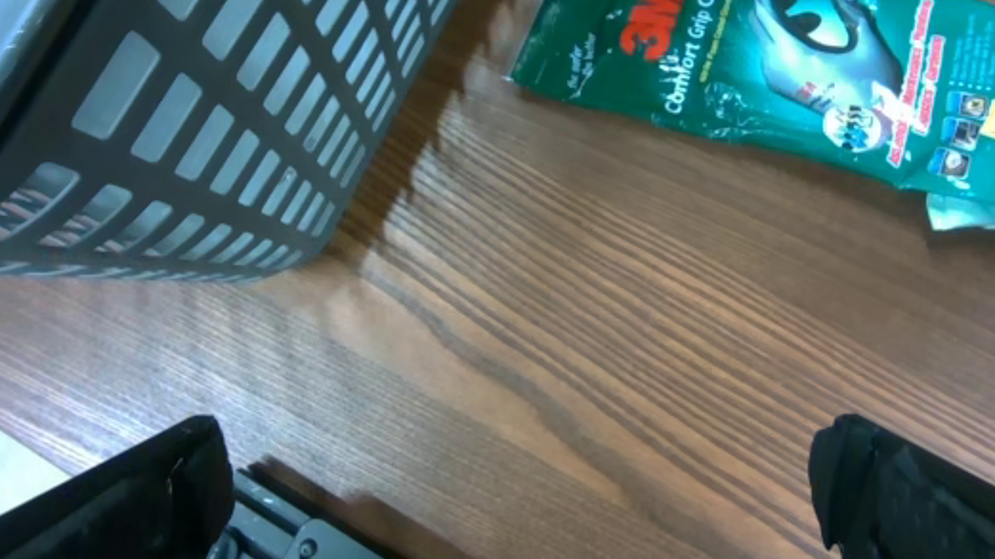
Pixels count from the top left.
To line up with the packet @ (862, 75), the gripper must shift right.
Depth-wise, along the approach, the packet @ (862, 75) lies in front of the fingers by thirty-one centimetres.
